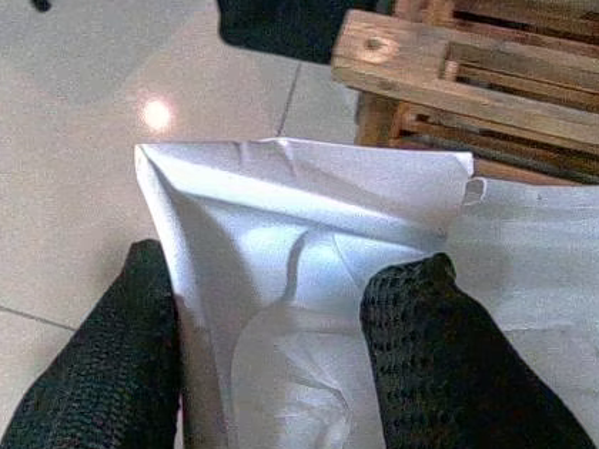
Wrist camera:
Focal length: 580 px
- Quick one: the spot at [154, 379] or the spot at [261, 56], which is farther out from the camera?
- the spot at [261, 56]
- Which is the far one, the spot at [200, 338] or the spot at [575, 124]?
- the spot at [575, 124]
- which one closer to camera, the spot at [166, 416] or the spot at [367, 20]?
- the spot at [166, 416]
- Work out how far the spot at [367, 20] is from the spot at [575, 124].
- approximately 115 millimetres
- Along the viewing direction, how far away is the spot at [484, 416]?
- approximately 66 millimetres
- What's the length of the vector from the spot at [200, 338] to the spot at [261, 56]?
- approximately 850 millimetres
